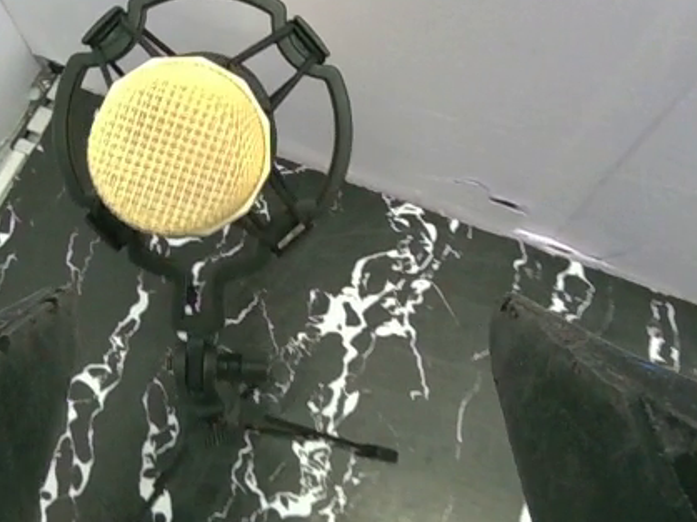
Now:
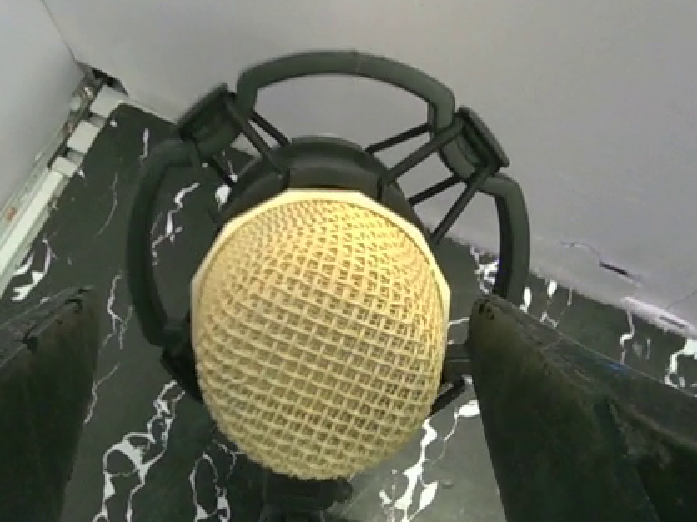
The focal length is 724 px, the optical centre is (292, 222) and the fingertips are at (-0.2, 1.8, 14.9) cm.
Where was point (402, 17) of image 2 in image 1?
out of view
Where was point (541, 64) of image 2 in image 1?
[404, 14]
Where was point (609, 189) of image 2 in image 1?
[481, 124]
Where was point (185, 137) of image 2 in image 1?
[93, 46]
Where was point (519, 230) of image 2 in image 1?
[348, 115]
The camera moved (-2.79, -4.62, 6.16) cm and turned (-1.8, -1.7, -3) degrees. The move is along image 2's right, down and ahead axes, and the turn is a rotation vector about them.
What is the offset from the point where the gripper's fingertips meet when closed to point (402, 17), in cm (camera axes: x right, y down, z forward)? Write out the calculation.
In image 1: out of view, so can't triangulate
Depth by eye ~ 29.5 cm
Right of the camera = (x - centre x) * depth / focal length = (402 - 292) * 29.5 / 724 = 4.5 cm
Down from the camera = (y - centre y) * depth / focal length = (17 - 222) * 29.5 / 724 = -8.4 cm
From the fingertips = (right, down, depth) - fingertips = (4.5, -8.4, 29.5) - (-0.2, 1.8, 14.9) = (4.7, -10.2, 14.6) cm
Is that point where the fingertips would close? no
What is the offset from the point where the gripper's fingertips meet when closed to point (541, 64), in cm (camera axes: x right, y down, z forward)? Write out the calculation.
In image 1: (404, 14)
Lens distortion: small
Without the rotation = (404, 14) rotated by (1.8, 1.7, 3) degrees = (439, -5)
Shift in x = 439 - 541 = -102 px
Pixels from centre = 439 - 292 = 147 px
Depth = (focal length * move right - pixels from centre * move ahead) / shift = (724 * (-2.79) - 147 * 6.16) / (-102) = (-2019.96 - 905.52) / (-102) = -2925.48 / (-102) = 28.7 cm
Right of the camera = (x - centre x) * depth / focal length = (541 - 292) * 28.7 / 724 = 9.9 cm
Down from the camera = (y - centre y) * depth / focal length = (64 - 222) * 28.7 / 724 = -6.3 cm
From the fingertips = (right, down, depth) - fingertips = (9.9, -6.3, 28.7) - (-0.2, 1.8, 14.9) = (10.1, -8.1, 13.8) cm
Is that point where the fingertips would close? no
